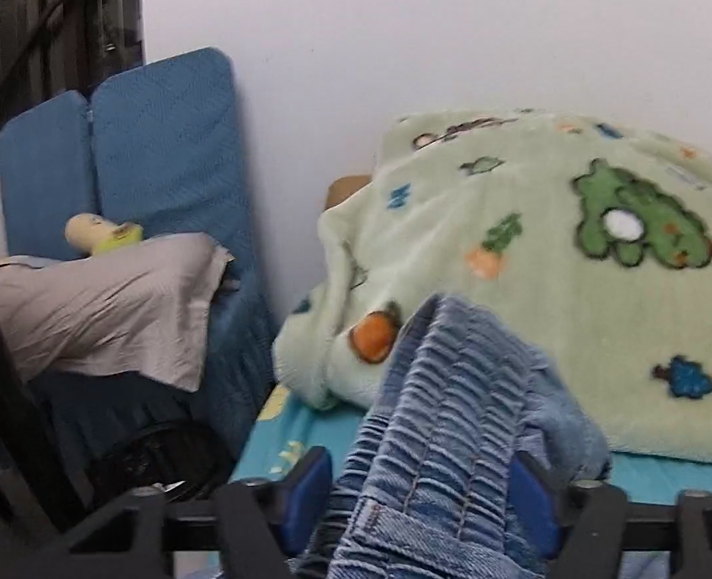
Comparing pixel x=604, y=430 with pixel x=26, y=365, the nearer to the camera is pixel x=604, y=430.
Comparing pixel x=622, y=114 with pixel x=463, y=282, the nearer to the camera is pixel x=463, y=282.
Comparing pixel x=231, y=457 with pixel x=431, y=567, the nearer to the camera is pixel x=431, y=567.
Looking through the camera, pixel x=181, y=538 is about 0.09 m away.
